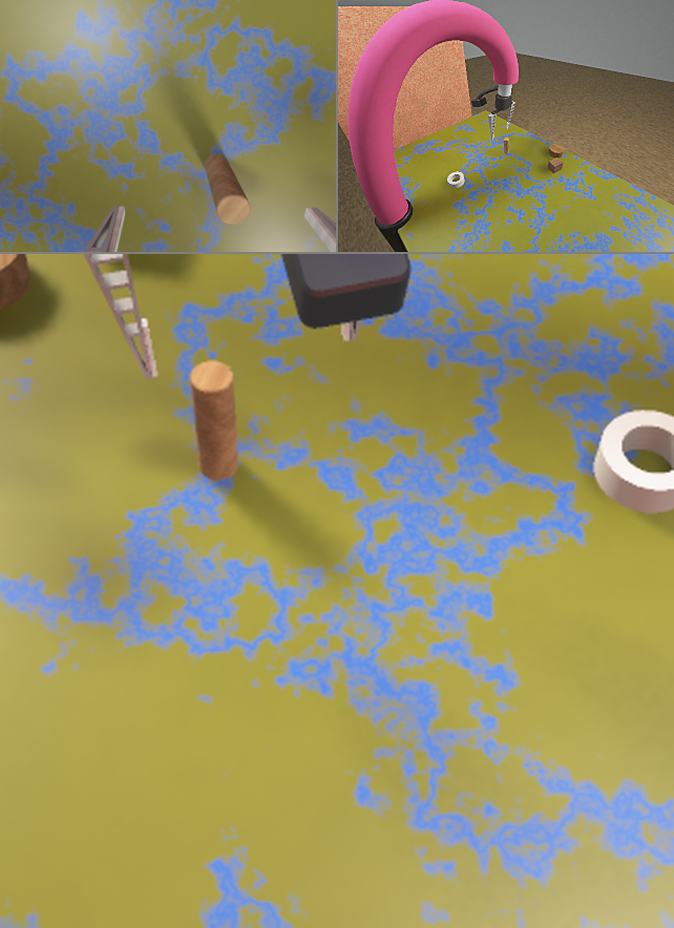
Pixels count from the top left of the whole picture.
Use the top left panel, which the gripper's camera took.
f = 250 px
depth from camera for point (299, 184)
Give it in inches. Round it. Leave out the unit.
8
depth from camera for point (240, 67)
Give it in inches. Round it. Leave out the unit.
8
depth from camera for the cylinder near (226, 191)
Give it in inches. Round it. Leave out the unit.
6
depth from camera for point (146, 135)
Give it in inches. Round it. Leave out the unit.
8
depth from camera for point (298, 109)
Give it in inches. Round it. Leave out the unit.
8
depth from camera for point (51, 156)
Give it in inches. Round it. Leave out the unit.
9
